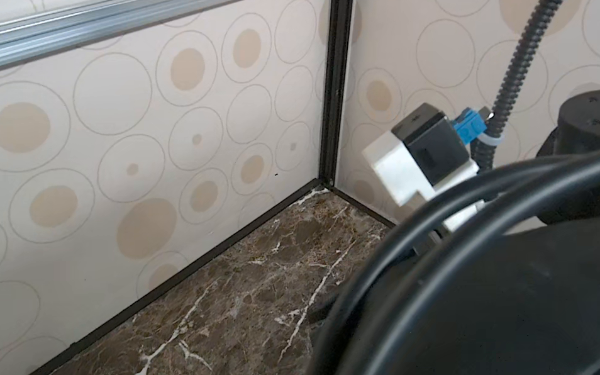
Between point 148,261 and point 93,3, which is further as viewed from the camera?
point 148,261

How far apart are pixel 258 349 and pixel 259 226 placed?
25.1 centimetres

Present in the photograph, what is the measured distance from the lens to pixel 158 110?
2.012 ft

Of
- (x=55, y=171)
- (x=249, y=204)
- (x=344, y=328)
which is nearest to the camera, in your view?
(x=344, y=328)

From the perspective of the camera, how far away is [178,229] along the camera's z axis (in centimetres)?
74.2

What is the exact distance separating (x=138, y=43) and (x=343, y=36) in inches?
15.55

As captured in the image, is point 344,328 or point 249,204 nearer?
point 344,328

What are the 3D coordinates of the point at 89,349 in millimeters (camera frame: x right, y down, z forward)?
(-314, 227, 637)

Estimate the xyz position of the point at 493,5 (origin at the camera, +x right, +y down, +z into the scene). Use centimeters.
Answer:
(28.2, -24.7, 61.3)

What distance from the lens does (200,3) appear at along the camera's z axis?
55.0 cm

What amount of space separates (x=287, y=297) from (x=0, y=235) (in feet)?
1.349

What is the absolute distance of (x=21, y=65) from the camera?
1.523 ft

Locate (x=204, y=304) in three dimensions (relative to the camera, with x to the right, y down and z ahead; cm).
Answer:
(-15.8, 18.2, 70.0)

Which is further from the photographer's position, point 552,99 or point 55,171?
point 552,99

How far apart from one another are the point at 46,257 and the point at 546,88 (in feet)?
2.421

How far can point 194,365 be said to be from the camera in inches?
24.39

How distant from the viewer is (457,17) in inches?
25.82

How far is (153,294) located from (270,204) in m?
0.293

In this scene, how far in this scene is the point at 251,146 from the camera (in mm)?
790

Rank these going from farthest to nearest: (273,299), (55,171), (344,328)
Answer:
1. (273,299)
2. (55,171)
3. (344,328)

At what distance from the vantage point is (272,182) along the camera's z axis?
34.86 inches

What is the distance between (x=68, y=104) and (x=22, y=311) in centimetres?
28.3

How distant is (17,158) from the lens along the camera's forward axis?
50.3cm
